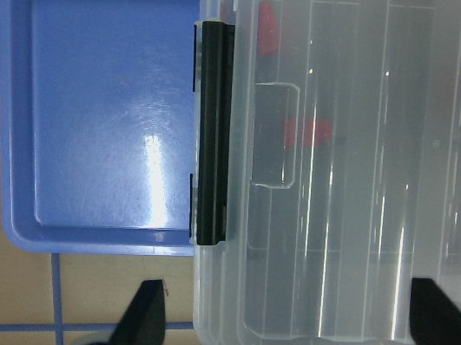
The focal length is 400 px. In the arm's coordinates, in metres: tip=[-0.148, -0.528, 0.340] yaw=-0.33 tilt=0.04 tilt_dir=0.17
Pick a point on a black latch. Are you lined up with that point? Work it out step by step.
Black latch: at (218, 35)
Spot straight below the gripper: (260, 161)
Gap right in the picture ≈ -0.037 m
Gap up in the picture ≈ 0.125 m
Picture right, in the arm's axes = (cos(yaw), sin(yaw)) = (cos(-0.33), sin(-0.33)) = (0.946, -0.324)
Picture up, in the arm's axes = (-sin(yaw), cos(yaw)) = (0.324, 0.946)
Move = gap right · picture right + gap up · picture up = -0.037 · (0.946, -0.324) + 0.125 · (0.324, 0.946) = (0.005, 0.130) m
New position = tip + move = (-0.148, -0.528) + (0.005, 0.130) = (-0.143, -0.398) m
Distance to move = √(0.005² + 0.130²) = 0.130 m
Lined up (within 0.02 m)? 0.130 ≥ 0.02, so no
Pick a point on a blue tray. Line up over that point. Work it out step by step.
Blue tray: at (96, 98)
Spot straight below the gripper: (260, 161)
Gap right in the picture ≈ -0.195 m
Gap up in the picture ≈ 0.080 m
Picture right, in the arm's axes = (cos(yaw), sin(yaw)) = (cos(-0.33), sin(-0.33)) = (0.946, -0.324)
Picture up, in the arm's axes = (-sin(yaw), cos(yaw)) = (0.324, 0.946)
Move = gap right · picture right + gap up · picture up = -0.195 · (0.946, -0.324) + 0.080 · (0.324, 0.946) = (-0.159, 0.139) m
New position = tip + move = (-0.148, -0.528) + (-0.159, 0.139) = (-0.307, -0.389) m
Distance to move = √((-0.159)² + 0.139²) = 0.211 m
Already lined up (within 0.02 m)? 0.211 ≥ 0.02, so no
